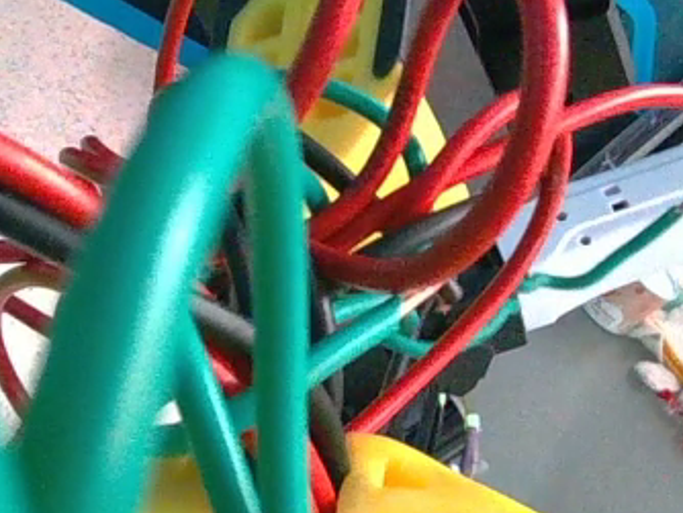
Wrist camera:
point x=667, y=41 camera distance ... 70.9 cm
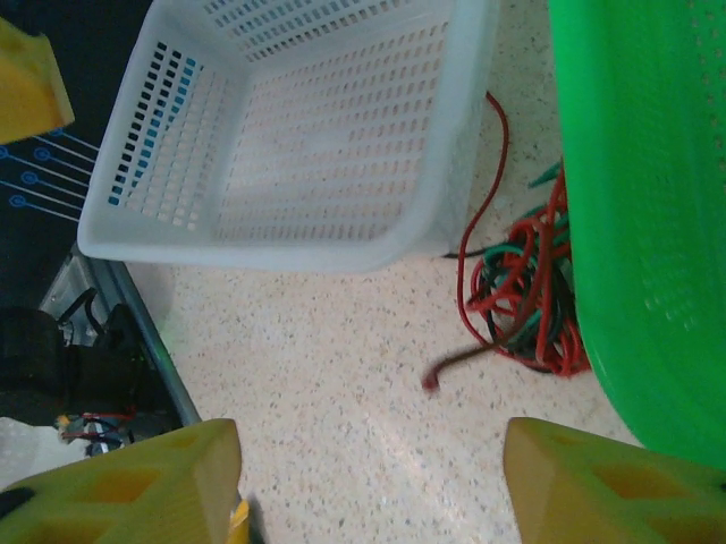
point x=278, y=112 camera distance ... 42.0 cm
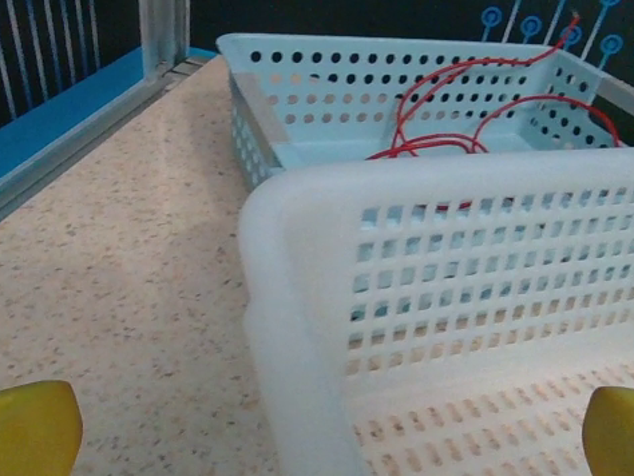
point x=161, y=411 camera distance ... 21.4 cm
